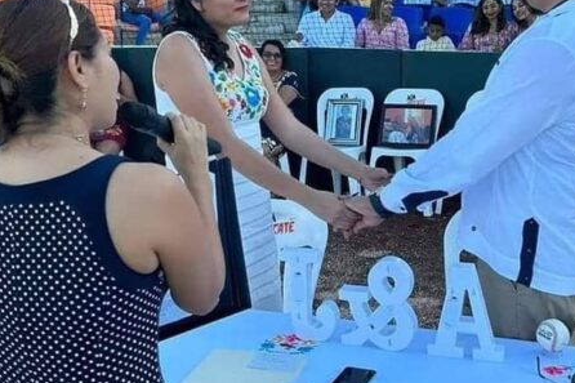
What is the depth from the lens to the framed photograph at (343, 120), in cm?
623.0
